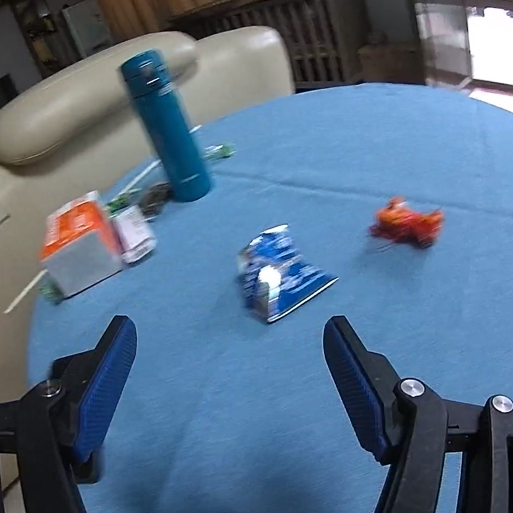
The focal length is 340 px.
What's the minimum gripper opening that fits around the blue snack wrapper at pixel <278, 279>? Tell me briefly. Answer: About 7.4 cm, judging by the image.
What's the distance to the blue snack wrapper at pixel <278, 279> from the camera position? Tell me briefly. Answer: The blue snack wrapper at pixel <278, 279> sits about 30.7 cm away.
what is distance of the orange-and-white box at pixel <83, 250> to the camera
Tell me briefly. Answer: Looks like 38.6 cm.
